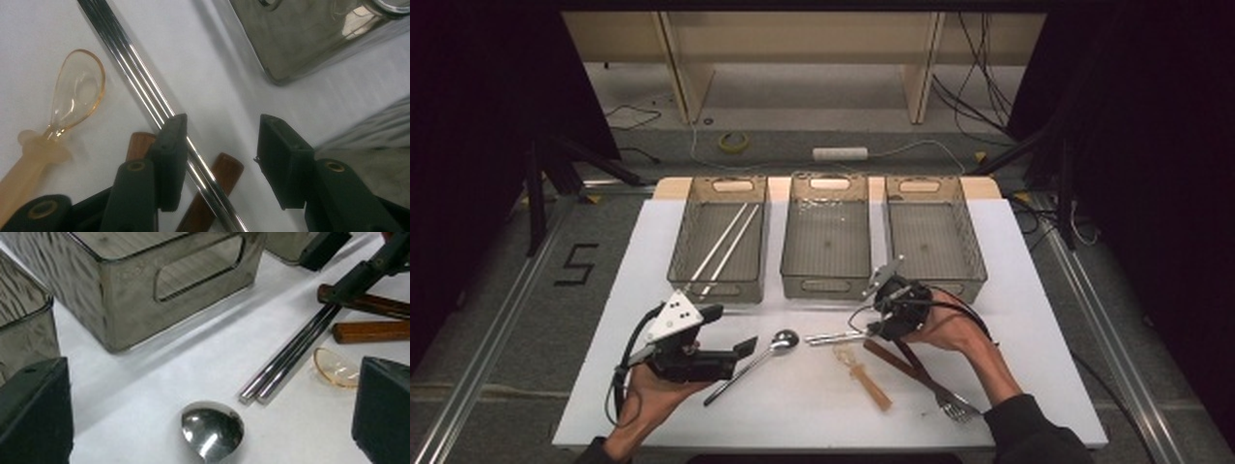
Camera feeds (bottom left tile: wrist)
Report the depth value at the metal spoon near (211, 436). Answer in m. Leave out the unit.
0.220
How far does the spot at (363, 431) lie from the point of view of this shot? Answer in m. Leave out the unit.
0.094
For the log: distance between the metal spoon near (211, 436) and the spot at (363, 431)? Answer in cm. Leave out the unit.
13.4
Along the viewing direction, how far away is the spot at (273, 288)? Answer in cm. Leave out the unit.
33.9
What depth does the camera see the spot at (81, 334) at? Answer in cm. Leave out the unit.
27.4
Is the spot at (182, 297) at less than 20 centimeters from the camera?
no
